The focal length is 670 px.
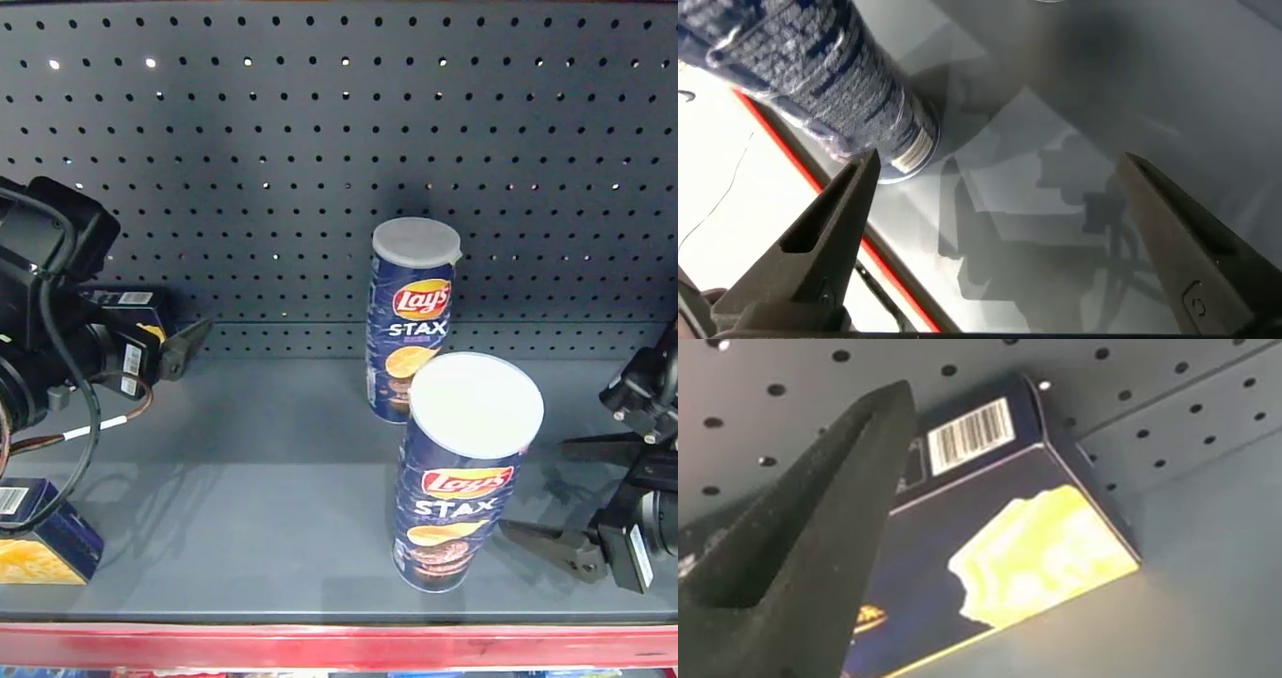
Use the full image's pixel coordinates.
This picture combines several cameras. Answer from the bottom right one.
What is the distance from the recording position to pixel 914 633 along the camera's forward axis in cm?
28.7

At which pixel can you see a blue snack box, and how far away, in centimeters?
(960, 555), 24.6 centimeters

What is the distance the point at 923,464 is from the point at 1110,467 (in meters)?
0.093

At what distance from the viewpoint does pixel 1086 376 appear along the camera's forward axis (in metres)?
0.238

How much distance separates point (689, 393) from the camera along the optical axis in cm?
21.9

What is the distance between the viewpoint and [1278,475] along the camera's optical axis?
0.274 meters

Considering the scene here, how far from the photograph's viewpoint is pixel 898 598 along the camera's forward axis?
26.3 centimetres

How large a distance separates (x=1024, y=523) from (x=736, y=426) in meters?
0.097

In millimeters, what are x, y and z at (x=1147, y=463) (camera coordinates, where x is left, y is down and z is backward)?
(-72, -19, -283)

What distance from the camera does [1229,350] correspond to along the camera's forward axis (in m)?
0.238

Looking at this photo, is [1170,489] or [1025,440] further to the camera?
[1170,489]

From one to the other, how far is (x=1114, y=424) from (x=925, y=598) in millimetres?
99

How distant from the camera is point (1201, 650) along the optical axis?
0.849ft

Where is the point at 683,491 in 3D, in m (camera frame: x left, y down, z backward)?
(0.098, -0.007, -0.253)

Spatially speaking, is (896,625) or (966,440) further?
(896,625)

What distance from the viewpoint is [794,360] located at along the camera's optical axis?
0.215 metres

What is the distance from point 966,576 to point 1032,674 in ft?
0.194
